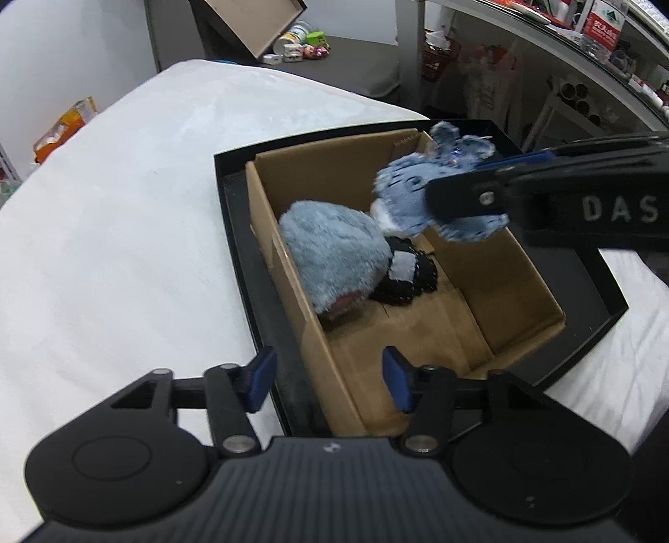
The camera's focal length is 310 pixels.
The image puts the surface at (488, 111) at a depth of 24 in.
distance from the surface at (334, 114) to the surface at (274, 52) is roughly 16 in
Between the surface at (274, 52) and the surface at (257, 90), the nearer to the camera turns out to be the surface at (257, 90).
Between the surface at (334, 114) and the surface at (218, 332), the one that comes first in depth is the surface at (218, 332).
